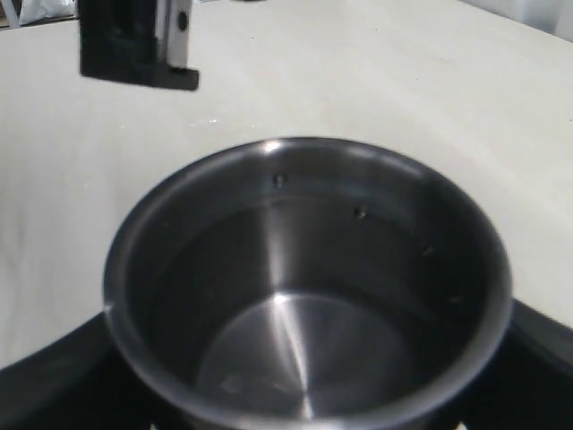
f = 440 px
From this vantage point, how far off is point <543, 26>?
A: 46 centimetres B: 28 centimetres C: 17 centimetres D: 10 centimetres
-> A: 46 centimetres
How much extra distance from the camera does point <204, 117> have compared with point <55, 298>?
A: 13 centimetres B: 8 centimetres
-> A: 13 centimetres
Tell me the distance from the viewpoint to point <551, 55>.
A: 41 centimetres B: 62 centimetres
-> A: 41 centimetres
i need the depth for point <113, 209>
A: 26 centimetres B: 41 centimetres
-> A: 26 centimetres
Let me know the depth of point <81, 108>.
A: 36 centimetres B: 22 centimetres
-> A: 36 centimetres
depth of point <273, 33>
A: 47 centimetres B: 75 centimetres
-> A: 47 centimetres
Measure point <543, 26> to point <551, 55>, straight line.
A: 14 centimetres B: 7 centimetres
-> B: 7 centimetres
